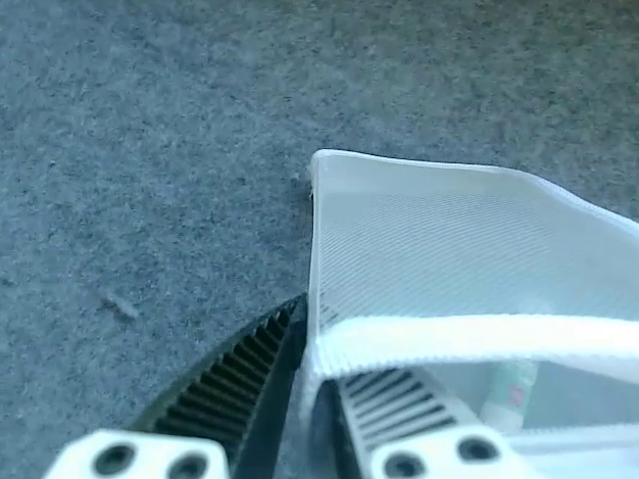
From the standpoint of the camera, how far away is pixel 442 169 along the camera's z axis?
27.3 cm

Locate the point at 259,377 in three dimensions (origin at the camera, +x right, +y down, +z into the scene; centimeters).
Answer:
(-1.3, 3.0, 10.0)

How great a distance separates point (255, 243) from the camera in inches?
11.17

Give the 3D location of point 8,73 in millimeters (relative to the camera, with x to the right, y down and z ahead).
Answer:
(-237, -127, 351)

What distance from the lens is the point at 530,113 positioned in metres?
0.296

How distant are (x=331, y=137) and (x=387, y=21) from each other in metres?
0.102

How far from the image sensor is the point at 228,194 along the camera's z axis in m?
0.297

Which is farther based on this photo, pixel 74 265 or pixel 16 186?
pixel 16 186

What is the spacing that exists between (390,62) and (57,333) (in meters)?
0.275

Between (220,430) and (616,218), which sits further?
(616,218)

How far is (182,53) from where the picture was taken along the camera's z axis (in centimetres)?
34.1

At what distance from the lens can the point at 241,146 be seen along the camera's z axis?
1.012 feet

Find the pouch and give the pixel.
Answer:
(454, 238)

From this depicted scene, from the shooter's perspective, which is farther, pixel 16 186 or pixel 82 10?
pixel 82 10

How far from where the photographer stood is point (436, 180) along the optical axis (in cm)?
26.7

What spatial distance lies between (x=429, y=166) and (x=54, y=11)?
324 millimetres

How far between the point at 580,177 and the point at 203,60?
0.264 metres

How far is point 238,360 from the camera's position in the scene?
0.104 meters
